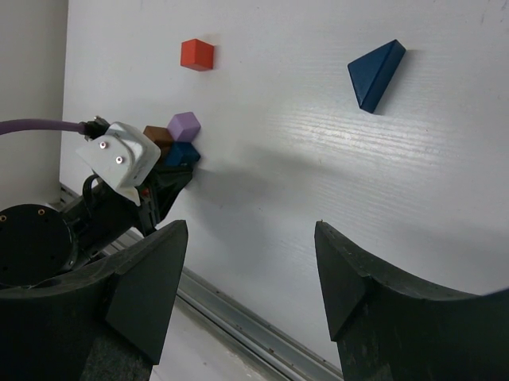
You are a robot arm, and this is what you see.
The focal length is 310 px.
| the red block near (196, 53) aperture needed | 3.9 centimetres |
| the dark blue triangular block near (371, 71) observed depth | 24.7 centimetres |
